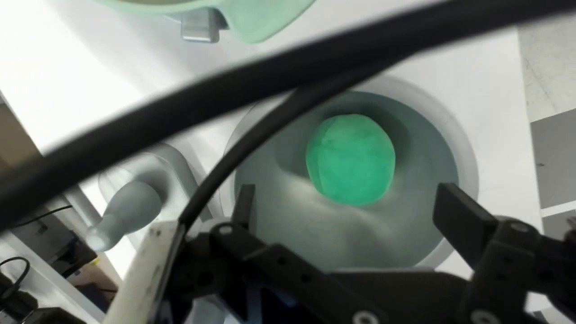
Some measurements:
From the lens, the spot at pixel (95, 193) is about 222 mm away.
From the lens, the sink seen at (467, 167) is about 196 mm away.
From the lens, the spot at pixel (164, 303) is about 85 mm away.
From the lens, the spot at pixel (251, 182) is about 220 mm away.
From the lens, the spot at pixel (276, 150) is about 218 mm away.
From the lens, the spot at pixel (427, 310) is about 83 mm away.
